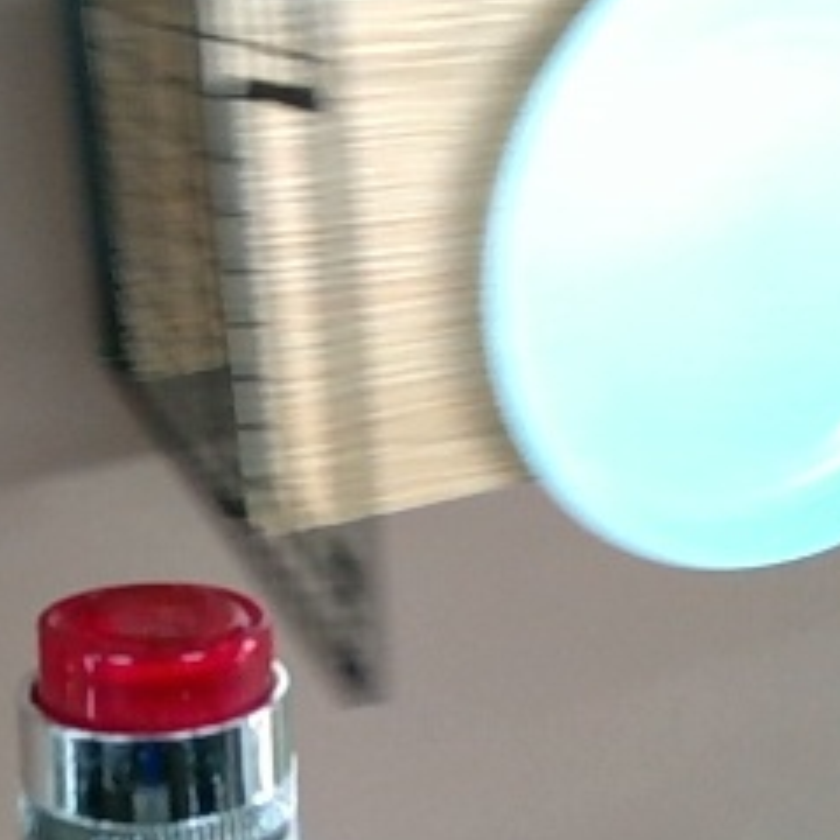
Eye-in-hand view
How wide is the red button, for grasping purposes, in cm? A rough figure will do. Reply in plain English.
I'd put it at 2 cm.

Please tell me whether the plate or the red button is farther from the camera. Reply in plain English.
The plate.

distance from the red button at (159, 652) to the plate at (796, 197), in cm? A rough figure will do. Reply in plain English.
It comes to 30 cm.

